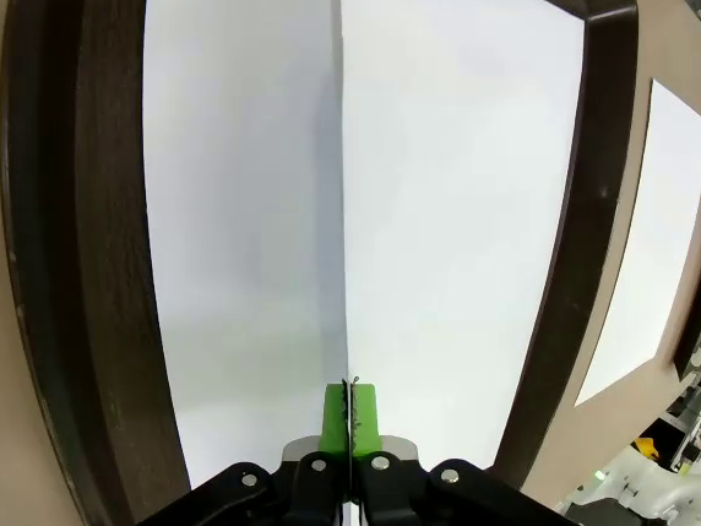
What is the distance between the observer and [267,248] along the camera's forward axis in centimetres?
15.7

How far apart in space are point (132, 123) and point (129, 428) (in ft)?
0.369

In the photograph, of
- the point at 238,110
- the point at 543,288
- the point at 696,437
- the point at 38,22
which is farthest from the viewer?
the point at 696,437

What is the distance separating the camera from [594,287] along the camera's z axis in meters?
0.246

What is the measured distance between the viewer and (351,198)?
168 millimetres

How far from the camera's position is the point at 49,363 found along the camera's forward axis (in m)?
0.123

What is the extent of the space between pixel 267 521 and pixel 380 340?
0.384 feet

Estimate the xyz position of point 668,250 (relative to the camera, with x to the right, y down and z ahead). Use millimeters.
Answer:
(335, -18, 382)

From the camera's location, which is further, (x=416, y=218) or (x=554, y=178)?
(x=554, y=178)

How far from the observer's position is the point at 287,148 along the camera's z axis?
14.9 cm

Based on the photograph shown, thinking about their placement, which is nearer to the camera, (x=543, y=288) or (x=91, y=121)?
(x=91, y=121)

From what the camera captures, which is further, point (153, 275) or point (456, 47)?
point (456, 47)

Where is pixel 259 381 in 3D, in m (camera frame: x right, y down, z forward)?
(-0.038, 0.048, 0.174)

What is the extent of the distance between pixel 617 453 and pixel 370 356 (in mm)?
592

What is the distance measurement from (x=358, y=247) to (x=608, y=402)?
414 millimetres

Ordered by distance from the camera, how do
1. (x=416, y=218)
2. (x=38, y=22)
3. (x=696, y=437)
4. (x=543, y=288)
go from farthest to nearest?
(x=696, y=437) > (x=543, y=288) > (x=416, y=218) > (x=38, y=22)

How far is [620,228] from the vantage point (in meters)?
0.301

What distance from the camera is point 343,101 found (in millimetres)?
153

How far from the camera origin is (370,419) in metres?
0.120

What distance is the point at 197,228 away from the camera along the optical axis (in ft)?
0.464

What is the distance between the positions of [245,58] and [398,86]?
6.1cm

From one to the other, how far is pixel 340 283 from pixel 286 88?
0.079 metres

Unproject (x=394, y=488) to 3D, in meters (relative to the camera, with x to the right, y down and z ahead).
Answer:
(0.010, 0.050, 0.089)
